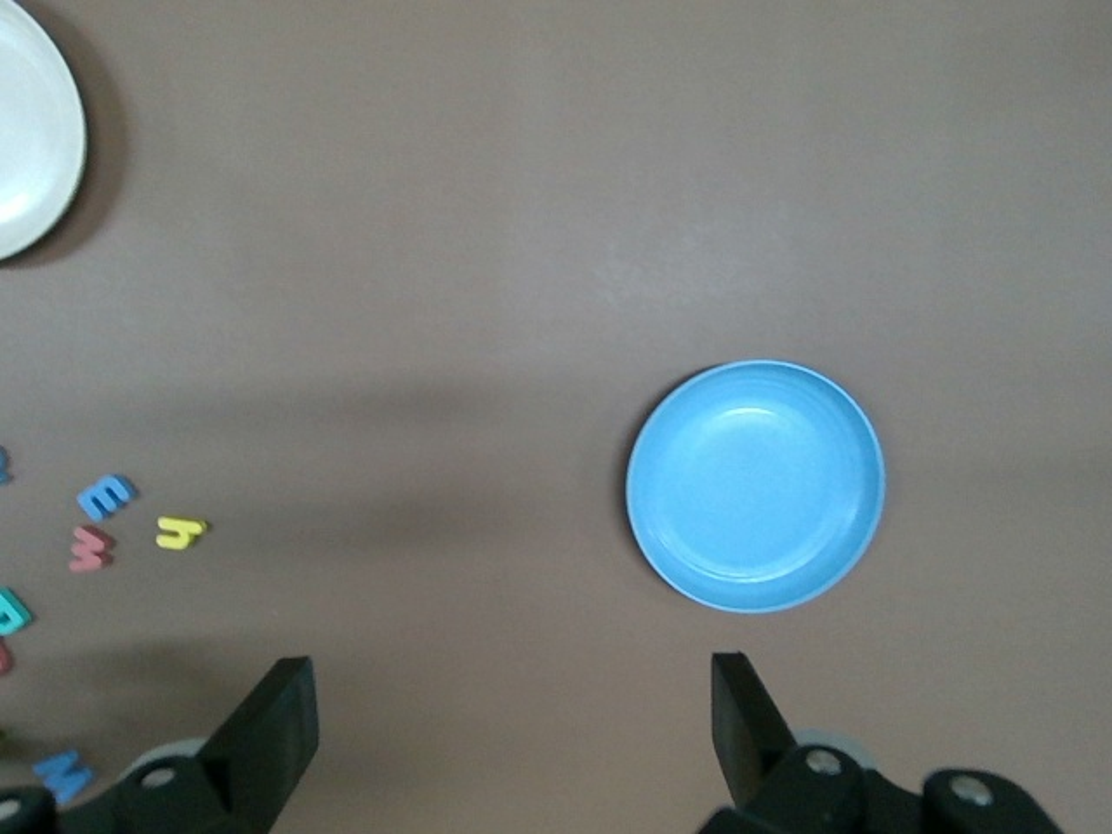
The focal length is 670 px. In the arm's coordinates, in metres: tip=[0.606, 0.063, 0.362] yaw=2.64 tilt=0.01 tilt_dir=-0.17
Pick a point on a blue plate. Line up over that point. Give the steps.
Blue plate: pixel (756, 487)
Going straight down, the gripper lands at: (544, 441)
Offset right in the image ≈ 0.167 m
Offset up in the image ≈ -0.038 m
Image right, in the arm's axes = (cos(yaw), sin(yaw)) = (cos(2.64), sin(2.64)) = (-0.877, 0.481)
Image up, in the arm's axes = (-sin(yaw), cos(yaw)) = (-0.481, -0.877)
Move = offset right * image right + offset up * image up = 0.167 * (-0.877, 0.481) + (-0.038) * (-0.481, -0.877) = (-0.128, 0.114) m
Target = tip + move = (0.606, 0.063) + (-0.128, 0.114) = (0.478, 0.177) m
Length of the move = sqrt((-0.128)^2 + 0.114^2) = 0.171 m
Already lined up (within 0.02 m)? 0.171 >= 0.02, so no
